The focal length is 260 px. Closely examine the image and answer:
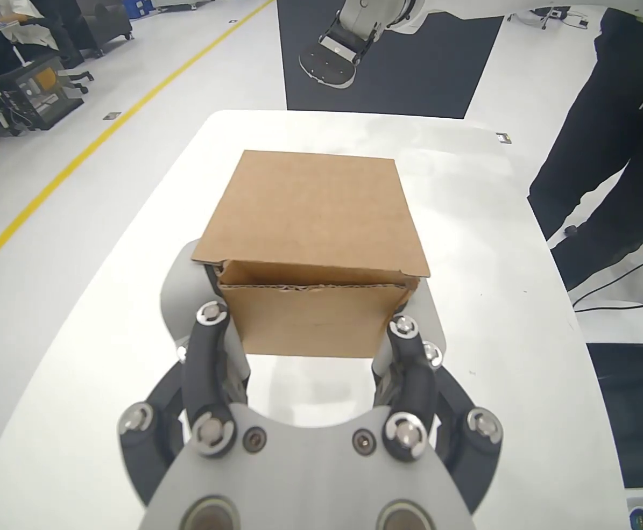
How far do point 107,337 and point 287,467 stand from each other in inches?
12.98

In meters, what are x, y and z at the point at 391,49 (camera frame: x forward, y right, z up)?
(0.863, 0.247, 0.752)

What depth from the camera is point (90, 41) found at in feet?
8.55

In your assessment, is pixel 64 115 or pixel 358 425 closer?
pixel 358 425

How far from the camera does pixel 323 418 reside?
9.35 inches

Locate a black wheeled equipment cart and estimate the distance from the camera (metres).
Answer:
[37, 93], 1.696 metres

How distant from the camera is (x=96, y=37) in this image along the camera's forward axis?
262.6cm

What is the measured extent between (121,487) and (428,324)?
29.7 centimetres

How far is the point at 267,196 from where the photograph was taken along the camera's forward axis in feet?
0.37

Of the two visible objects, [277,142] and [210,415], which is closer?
[210,415]

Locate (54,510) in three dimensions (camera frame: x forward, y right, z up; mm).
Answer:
(187, -239, -222)

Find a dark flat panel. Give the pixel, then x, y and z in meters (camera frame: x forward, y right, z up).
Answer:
(446, 65), at (0.883, 0.447, 0.708)

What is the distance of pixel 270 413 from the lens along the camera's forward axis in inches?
9.46

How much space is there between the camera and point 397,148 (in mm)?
466

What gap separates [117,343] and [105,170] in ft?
5.92

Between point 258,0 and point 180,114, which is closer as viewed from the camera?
point 180,114

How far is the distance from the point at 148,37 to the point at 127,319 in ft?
15.71

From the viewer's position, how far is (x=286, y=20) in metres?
0.83

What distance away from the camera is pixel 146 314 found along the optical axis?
29.2 cm
